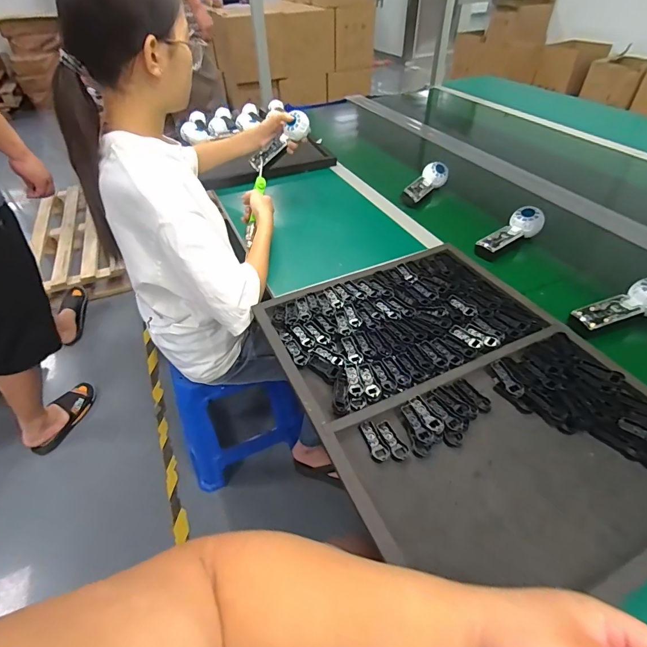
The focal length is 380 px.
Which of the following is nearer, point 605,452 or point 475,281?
point 605,452

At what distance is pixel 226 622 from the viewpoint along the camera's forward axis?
0.980ft

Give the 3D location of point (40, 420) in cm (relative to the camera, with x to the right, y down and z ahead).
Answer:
(-90.5, 31.0, 119.8)

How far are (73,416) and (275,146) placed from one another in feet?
3.678

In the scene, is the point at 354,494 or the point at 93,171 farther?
the point at 93,171

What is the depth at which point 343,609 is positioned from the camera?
0.298 m

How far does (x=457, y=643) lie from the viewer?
267 millimetres

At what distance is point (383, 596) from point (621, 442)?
368 mm

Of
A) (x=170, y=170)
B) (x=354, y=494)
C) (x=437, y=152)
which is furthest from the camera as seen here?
(x=437, y=152)

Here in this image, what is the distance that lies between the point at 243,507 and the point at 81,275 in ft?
4.233

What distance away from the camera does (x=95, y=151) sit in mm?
608

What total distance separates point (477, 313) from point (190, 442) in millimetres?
862

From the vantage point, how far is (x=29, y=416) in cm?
116.9

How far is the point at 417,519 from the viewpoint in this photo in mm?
428

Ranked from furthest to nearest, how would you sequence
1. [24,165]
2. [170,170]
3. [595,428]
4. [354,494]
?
[24,165] → [170,170] → [595,428] → [354,494]

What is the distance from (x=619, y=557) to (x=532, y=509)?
7.7 cm

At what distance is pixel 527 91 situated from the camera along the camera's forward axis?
2330mm

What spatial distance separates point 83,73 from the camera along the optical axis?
551mm

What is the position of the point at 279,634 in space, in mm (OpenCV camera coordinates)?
(-34, 241, 295)

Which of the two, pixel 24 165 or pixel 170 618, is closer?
pixel 170 618

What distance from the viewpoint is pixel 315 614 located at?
299 mm

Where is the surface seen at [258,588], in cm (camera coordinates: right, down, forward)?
(-5.3, 21.7, 31.1)

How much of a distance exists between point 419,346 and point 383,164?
1.853 metres
